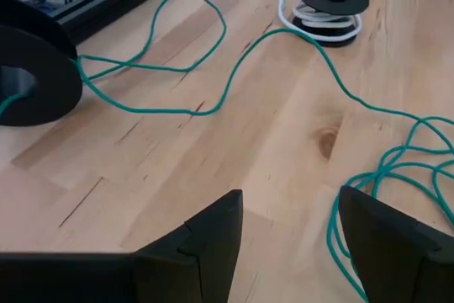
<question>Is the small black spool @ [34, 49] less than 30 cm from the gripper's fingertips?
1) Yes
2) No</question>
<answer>1) Yes</answer>
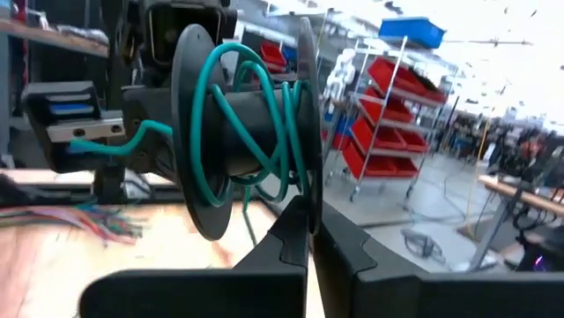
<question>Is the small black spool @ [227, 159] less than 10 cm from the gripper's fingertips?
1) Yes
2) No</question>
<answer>1) Yes</answer>
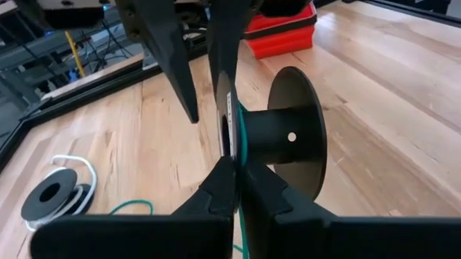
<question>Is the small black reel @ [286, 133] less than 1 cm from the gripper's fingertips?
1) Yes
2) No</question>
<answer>2) No</answer>
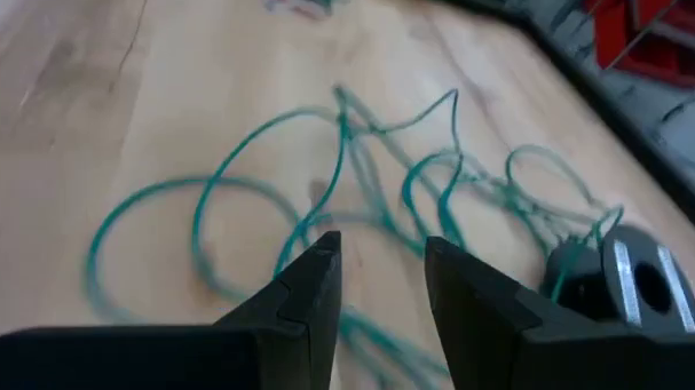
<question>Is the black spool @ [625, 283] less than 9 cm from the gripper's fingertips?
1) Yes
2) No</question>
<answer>2) No</answer>
